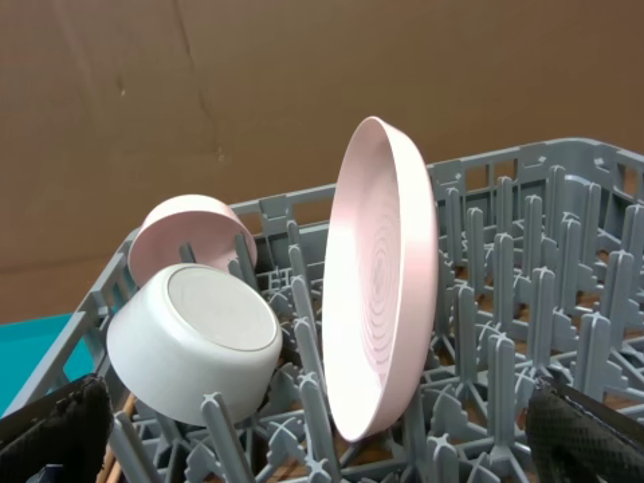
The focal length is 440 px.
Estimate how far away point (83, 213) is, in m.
0.650
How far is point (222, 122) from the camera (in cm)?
58.7
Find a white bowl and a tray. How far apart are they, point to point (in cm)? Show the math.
White bowl: pixel (193, 337), depth ≈ 25.6 cm
Tray: pixel (578, 235), depth ≈ 38.6 cm
Difference across the image ≈ 31.2 cm
Depth difference = 38.6 - 25.6 = 13.0 cm
Straight-line distance = sqrt(difference across the image^2 + depth difference^2) = sqrt(31.2^2 + 13.0^2) = 33.8 cm
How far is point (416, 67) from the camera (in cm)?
55.3
